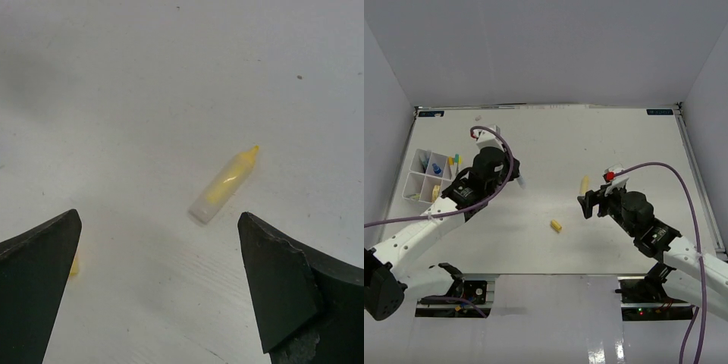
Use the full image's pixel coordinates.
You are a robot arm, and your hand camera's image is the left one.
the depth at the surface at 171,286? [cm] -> 27.7 cm
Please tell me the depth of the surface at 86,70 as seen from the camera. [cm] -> 39.5 cm
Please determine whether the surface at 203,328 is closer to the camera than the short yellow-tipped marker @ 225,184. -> yes
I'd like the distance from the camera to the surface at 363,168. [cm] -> 32.1 cm
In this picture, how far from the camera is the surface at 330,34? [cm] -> 40.4 cm
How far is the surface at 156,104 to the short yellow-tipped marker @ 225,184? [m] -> 0.138 m
